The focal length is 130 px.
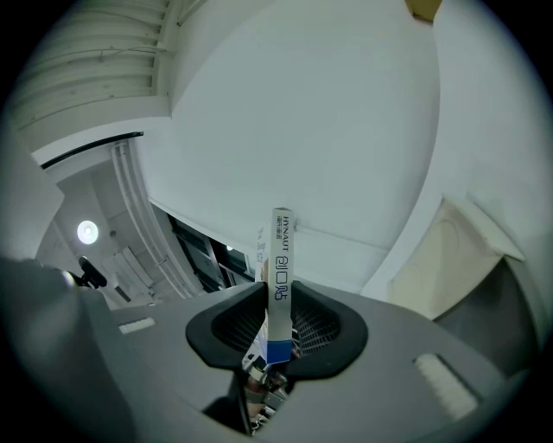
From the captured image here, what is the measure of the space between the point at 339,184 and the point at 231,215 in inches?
27.79

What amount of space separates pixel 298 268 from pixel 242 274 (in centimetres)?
135.8

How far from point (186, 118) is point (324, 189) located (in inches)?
41.80

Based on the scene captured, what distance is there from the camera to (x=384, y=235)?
498mm

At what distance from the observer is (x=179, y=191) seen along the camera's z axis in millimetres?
1087

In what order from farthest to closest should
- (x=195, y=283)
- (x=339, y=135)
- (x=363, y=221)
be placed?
(x=195, y=283) > (x=363, y=221) > (x=339, y=135)

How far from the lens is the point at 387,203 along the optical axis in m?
0.440

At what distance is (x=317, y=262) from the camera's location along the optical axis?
71.7cm

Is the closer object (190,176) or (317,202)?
(317,202)

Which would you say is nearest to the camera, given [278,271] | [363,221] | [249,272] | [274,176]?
[278,271]

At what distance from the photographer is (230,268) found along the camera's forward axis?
1939 millimetres

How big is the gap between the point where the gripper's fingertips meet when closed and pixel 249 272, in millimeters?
1951

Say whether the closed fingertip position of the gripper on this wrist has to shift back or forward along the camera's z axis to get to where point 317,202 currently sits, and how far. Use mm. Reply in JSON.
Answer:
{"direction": "forward", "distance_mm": 475}

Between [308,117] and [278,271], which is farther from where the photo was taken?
[308,117]

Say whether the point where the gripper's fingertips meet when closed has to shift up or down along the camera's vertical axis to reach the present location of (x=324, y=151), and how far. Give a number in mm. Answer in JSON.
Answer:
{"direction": "up", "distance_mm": 315}

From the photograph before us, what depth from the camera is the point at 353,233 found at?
56.4 centimetres

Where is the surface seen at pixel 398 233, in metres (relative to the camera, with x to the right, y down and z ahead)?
(0.506, 0.063, 0.461)

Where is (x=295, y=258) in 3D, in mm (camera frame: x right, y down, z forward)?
(83, 238, 769)

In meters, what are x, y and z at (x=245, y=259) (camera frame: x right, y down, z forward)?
(-0.500, 0.558, 1.737)

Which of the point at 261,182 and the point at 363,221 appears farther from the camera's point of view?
the point at 261,182

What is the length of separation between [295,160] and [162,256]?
4.383m

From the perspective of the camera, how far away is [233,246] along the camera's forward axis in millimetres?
1024

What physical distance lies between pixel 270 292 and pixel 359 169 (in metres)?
0.520

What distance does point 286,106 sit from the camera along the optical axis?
0.448m

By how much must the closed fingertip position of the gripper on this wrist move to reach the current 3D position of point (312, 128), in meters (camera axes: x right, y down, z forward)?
(0.125, -0.405, 0.344)

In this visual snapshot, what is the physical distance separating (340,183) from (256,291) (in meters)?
0.521

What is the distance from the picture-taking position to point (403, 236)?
35.7 cm
